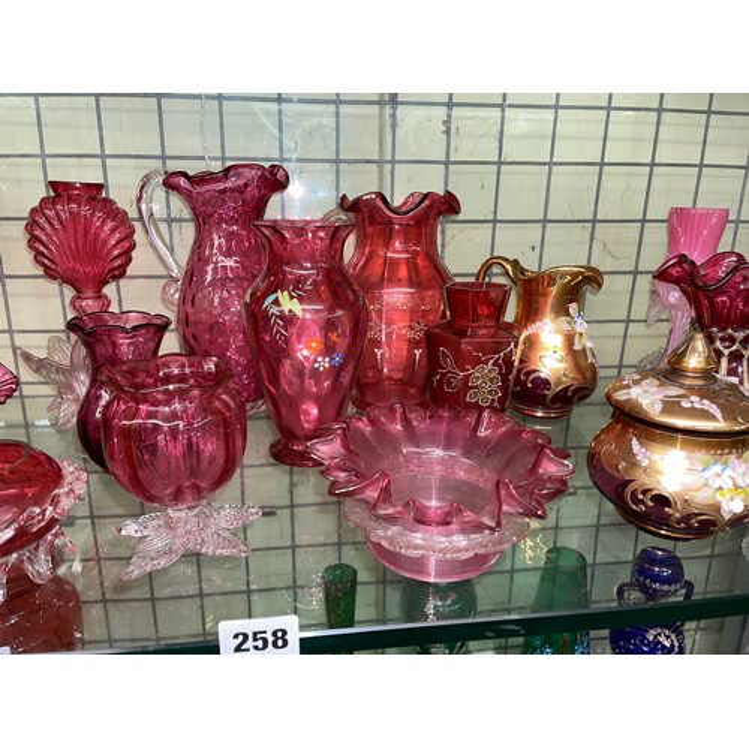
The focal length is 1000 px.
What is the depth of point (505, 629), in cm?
58.3
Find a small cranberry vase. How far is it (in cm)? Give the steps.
Location: (304, 331)
Edges: (301, 463), (307, 220)
Apparent size = sqrt((307 - 301)^2 + (463 - 220)^2) = 243 px
Physical size ≈ 16.4 cm
Depth = focal length * physical size / apparent size = 1000 * 16.4 / 243 = 67.5 cm
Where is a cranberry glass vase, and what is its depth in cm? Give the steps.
Location: (81, 265)
Edges: (60, 427), (84, 185)
Apparent size = sqrt((84 - 60)^2 + (427 - 185)^2) = 243 px
Physical size ≈ 17.7 cm
Depth = focal length * physical size / apparent size = 1000 * 17.7 / 243 = 72.8 cm
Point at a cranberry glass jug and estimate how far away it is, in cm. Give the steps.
Location: (216, 259)
Edges: (213, 173), (249, 412)
Apparent size = sqrt((249 - 213)^2 + (412 - 173)^2) = 242 px
Physical size ≈ 17.5 cm
Depth = focal length * physical size / apparent size = 1000 * 17.5 / 242 = 72.3 cm
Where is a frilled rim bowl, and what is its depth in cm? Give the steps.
Location: (441, 468)
Edges: (309, 450), (566, 480)
Apparent size = sqrt((566 - 309)^2 + (480 - 450)^2) = 259 px
Physical size ≈ 17.1 cm
Depth = focal length * physical size / apparent size = 1000 * 17.1 / 259 = 66.0 cm
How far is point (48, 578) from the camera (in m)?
0.60
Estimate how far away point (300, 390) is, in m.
0.69
